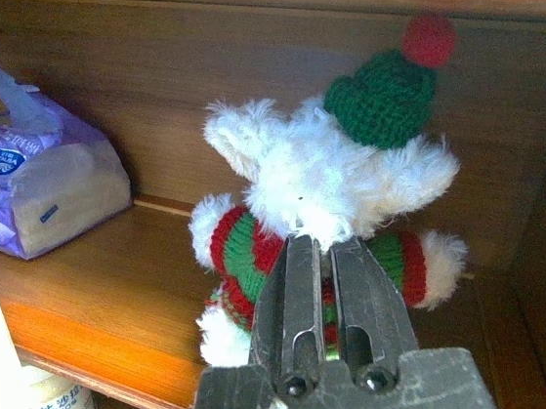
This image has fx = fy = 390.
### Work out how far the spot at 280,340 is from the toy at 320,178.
0.066 metres

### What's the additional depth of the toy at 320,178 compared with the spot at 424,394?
0.070 metres

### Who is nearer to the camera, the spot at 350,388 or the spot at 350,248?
The spot at 350,388

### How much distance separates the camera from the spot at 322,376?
0.063 metres

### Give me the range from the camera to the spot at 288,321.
0.076 metres

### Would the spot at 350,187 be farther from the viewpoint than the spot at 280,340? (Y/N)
Y

